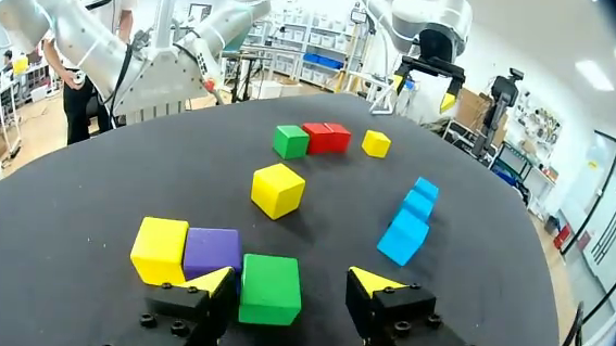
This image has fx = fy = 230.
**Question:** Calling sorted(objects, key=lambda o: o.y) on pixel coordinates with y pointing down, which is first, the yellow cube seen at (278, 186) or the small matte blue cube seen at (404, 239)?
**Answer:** the yellow cube

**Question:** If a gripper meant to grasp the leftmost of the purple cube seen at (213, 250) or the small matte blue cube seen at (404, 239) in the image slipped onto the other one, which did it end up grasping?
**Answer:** the small matte blue cube

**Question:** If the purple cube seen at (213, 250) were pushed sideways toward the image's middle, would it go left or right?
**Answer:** right

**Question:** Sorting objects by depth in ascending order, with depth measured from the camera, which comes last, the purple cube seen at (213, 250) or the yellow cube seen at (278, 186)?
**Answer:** the yellow cube

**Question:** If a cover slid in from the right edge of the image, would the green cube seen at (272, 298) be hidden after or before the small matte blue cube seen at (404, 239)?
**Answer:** after

